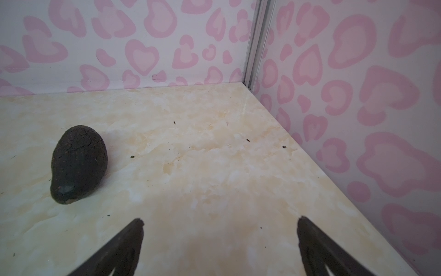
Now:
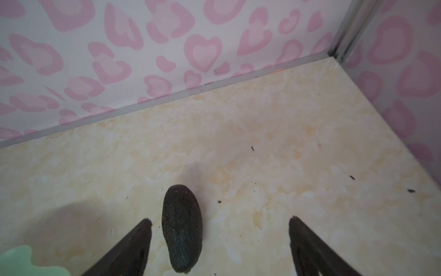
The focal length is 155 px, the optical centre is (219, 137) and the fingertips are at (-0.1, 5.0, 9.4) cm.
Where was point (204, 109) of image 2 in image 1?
[137, 97]
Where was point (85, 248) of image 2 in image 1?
out of view
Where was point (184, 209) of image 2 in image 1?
[85, 137]
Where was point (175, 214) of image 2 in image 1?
[72, 139]
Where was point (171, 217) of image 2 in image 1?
[67, 141]
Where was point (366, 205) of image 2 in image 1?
[256, 155]
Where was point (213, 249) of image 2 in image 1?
[113, 194]
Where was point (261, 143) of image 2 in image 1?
[183, 120]
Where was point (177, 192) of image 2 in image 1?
[82, 127]
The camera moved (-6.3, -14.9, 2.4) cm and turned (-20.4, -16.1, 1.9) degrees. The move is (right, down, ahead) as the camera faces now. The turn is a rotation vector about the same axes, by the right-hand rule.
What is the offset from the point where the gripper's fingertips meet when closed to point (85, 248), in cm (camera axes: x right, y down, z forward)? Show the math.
Same point in image 1: out of view, so can't triangulate
Estimated depth ≈ 22.9 cm
Right of the camera ≈ -19.9 cm
Down from the camera ≈ 15.4 cm
Offset = (right, down, depth) − fingertips = (-19.9, 15.4, 22.9) − (-0.1, 5.0, 9.4) = (-19.8, 10.4, 13.5) cm
Is that point where the fingertips would close? no
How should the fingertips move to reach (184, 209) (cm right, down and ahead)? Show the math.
Same point in image 1: (85, 137)
Lens distortion: small
Corrected for the turn = (85, 137) rotated by (20.4, 16.1, -1.9) degrees = (142, 88)
Parallax in y = 88 − 209 = -121 px
Pixels from centre = 88 − 137 = -49 px
Depth = (focal length × move down − pixels from centre × move ahead) / parallax = (155 × (-14.9) − (-49) × 2.4) / (-121) = (-2309.5 − (-117.6)) / (-121) = -2191.9 / (-121) = 18.1 cm
Right of the camera ≈ -4.1 cm
Down from the camera ≈ 7.9 cm
Offset = (right, down, depth) − fingertips = (-4.1, 7.9, 18.1) − (-0.1, 5.0, 9.4) = (-4.0, 2.9, 8.7) cm
Is that point where the fingertips would close? no
